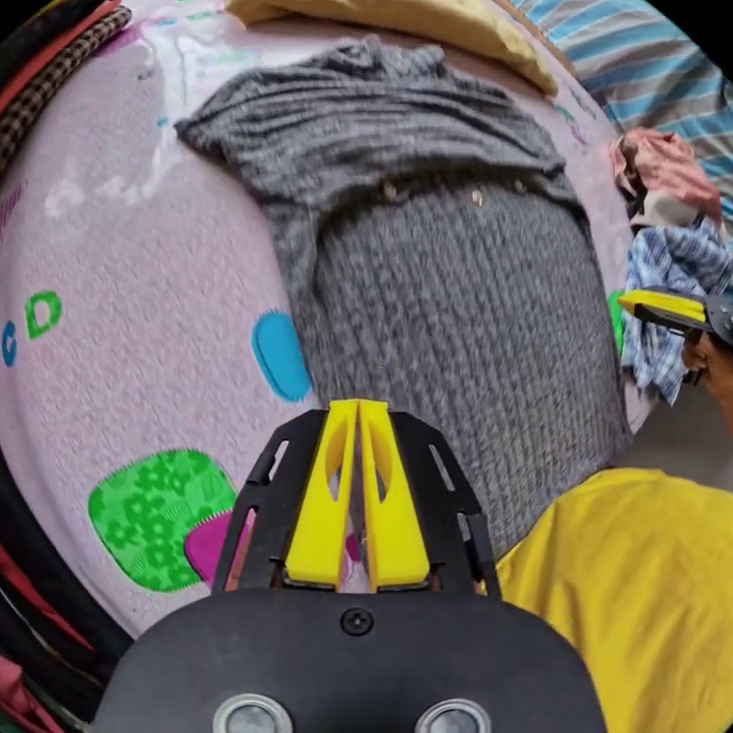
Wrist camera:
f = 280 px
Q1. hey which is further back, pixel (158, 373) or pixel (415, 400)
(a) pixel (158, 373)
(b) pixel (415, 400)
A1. (b)

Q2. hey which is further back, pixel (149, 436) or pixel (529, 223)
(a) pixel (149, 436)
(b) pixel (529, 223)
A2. (b)

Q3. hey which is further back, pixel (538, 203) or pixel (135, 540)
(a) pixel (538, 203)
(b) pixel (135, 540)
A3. (a)

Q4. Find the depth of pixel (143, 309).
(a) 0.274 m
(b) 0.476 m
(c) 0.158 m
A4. (c)

